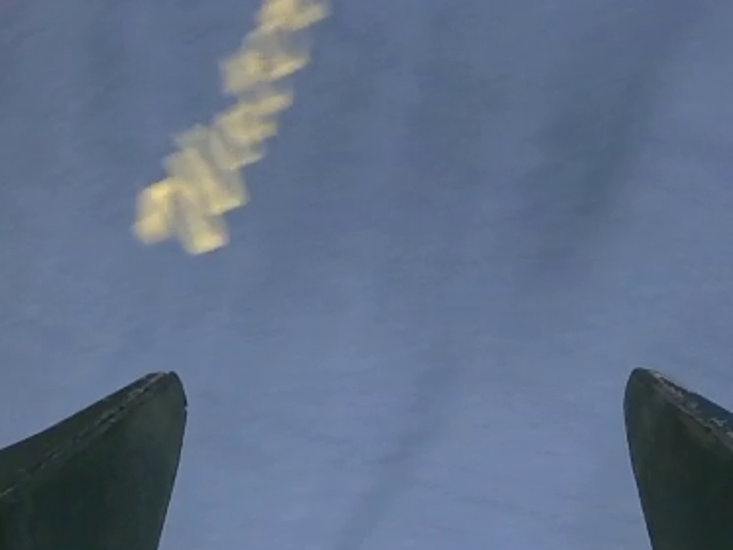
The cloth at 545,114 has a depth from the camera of 23.7 cm.
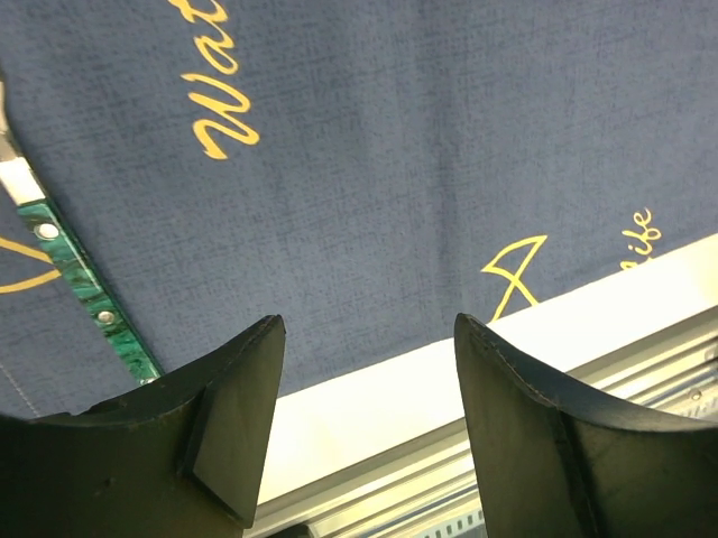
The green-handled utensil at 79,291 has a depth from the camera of 19.1 cm.
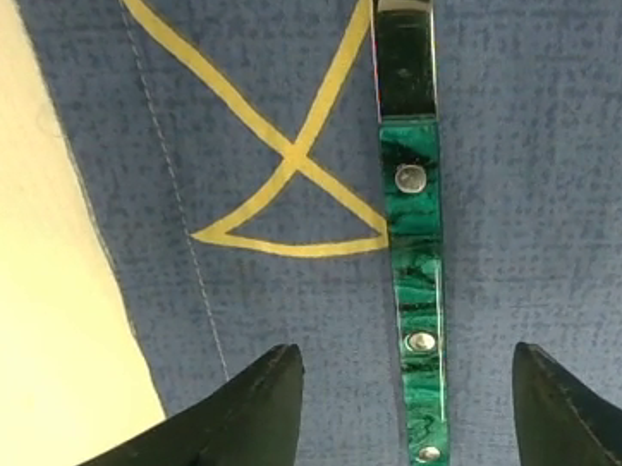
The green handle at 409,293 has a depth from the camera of 15.5 cm.
